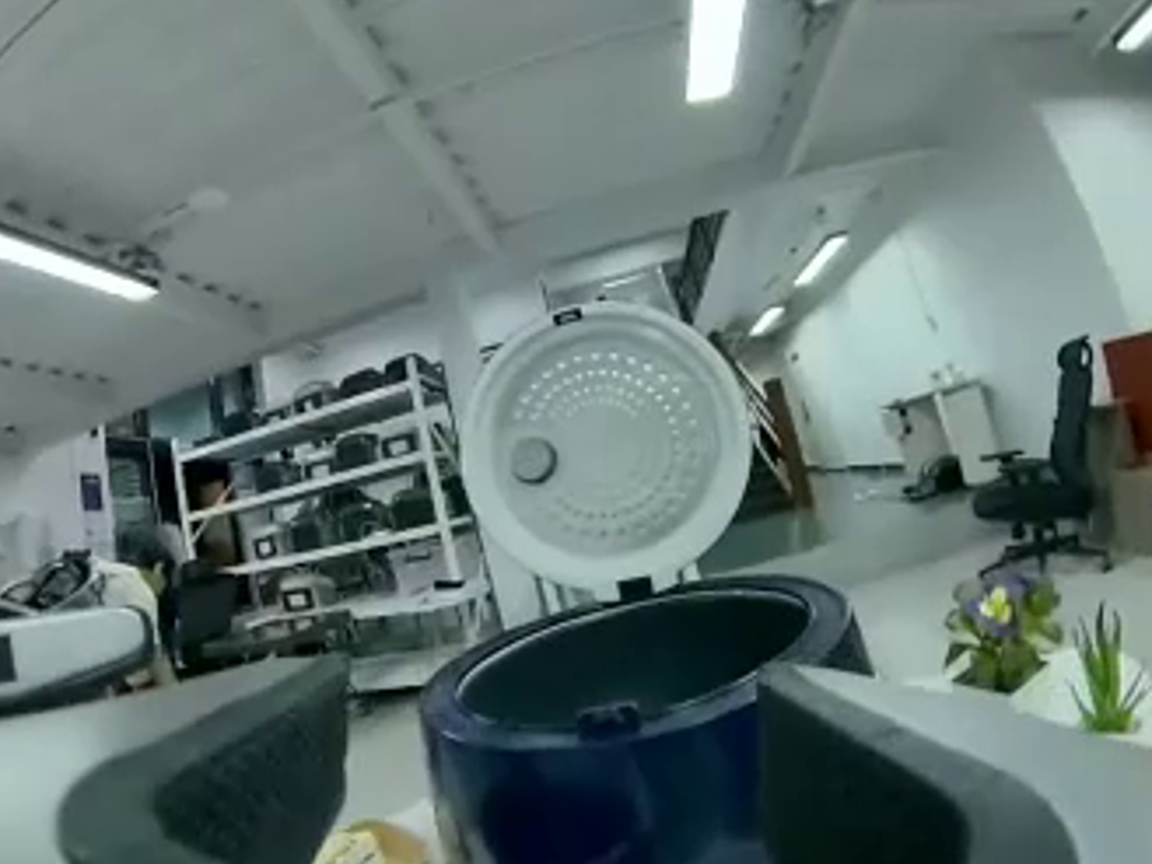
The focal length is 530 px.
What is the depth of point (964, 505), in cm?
284.9
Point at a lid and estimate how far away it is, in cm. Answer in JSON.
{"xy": [604, 432], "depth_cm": 48.3}
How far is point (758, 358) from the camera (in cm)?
535.0
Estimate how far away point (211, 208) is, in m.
2.039
